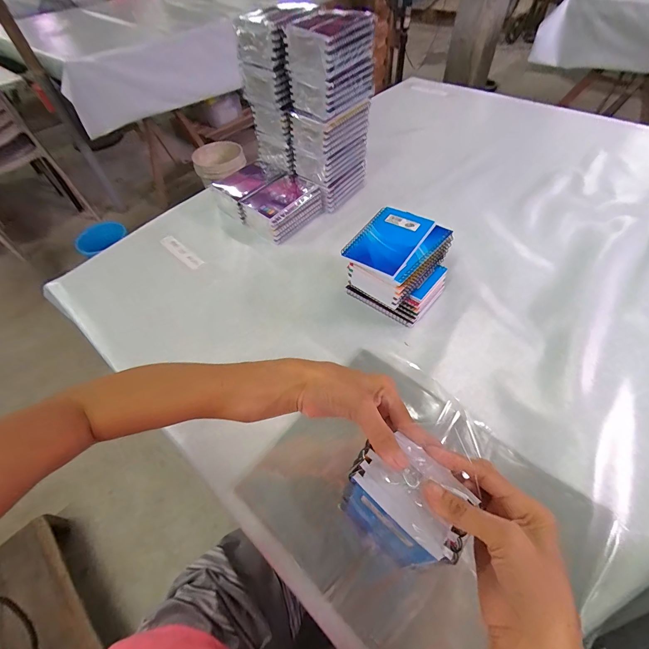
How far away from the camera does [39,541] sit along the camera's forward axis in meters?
0.979

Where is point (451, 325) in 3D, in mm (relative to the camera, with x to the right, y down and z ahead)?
(202, 2, 514)

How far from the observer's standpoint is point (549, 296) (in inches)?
21.18

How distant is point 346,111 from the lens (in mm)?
587

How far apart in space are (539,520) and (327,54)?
0.632 m

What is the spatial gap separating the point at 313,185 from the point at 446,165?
1.171 feet

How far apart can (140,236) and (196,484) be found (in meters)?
0.926

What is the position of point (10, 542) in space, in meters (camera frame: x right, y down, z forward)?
(-0.934, 0.649, 0.963)

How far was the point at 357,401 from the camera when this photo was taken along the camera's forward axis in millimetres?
273

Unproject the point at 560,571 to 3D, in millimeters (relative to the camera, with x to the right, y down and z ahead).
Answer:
(152, 159, 209)

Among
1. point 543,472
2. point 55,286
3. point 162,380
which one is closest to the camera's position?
point 162,380

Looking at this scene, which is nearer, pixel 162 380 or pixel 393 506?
pixel 393 506

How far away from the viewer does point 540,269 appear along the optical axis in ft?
1.910

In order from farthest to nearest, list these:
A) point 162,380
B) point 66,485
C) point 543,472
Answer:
point 66,485, point 543,472, point 162,380

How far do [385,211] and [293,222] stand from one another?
212 millimetres

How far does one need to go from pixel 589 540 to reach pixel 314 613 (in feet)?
0.944

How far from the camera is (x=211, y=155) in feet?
6.861

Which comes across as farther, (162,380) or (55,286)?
(55,286)

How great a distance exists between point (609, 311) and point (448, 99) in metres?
0.853

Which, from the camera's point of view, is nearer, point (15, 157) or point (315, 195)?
point (315, 195)

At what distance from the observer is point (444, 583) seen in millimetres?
318

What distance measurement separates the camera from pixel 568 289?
0.547 m

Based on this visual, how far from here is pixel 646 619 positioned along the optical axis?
27.3cm
